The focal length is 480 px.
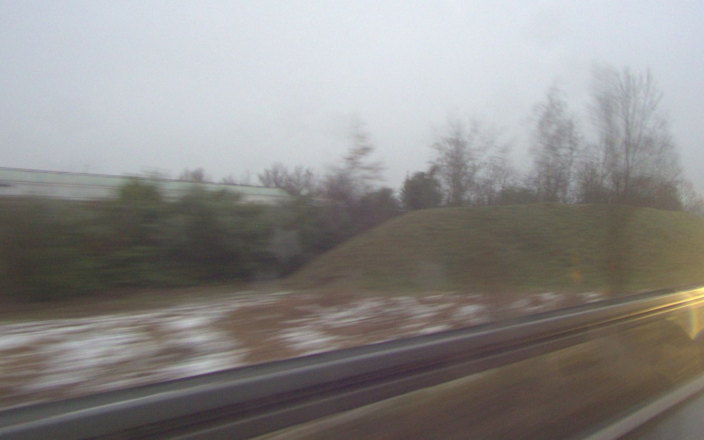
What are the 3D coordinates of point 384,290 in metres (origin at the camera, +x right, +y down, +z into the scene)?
(1.38, 2.86, 20.20)

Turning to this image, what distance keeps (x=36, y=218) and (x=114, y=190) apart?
7.44 metres

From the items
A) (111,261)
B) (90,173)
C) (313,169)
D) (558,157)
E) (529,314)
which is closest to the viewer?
(529,314)

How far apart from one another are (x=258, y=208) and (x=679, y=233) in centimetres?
2358

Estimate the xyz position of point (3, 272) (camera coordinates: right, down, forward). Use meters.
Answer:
(-12.12, 1.75, 17.08)

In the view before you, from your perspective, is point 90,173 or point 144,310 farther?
point 90,173

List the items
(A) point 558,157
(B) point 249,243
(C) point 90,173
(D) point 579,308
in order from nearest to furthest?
(D) point 579,308, (B) point 249,243, (A) point 558,157, (C) point 90,173

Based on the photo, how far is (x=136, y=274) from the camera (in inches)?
822

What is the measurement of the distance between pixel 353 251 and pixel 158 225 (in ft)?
29.4

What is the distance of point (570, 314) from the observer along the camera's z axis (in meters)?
12.1

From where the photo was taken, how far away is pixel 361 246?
2364 cm

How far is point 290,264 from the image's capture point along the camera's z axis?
2516 centimetres

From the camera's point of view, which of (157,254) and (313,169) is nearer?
(157,254)

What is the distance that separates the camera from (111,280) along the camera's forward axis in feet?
67.4

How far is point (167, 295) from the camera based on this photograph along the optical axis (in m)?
19.5

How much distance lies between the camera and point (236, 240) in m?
24.8

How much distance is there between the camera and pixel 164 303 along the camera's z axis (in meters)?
17.4

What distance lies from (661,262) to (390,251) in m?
12.8

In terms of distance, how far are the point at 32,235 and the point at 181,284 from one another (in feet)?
20.5

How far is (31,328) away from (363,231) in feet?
58.2

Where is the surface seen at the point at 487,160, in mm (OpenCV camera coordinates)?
(9182, -3861, 32109)

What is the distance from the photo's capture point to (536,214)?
24.7 metres
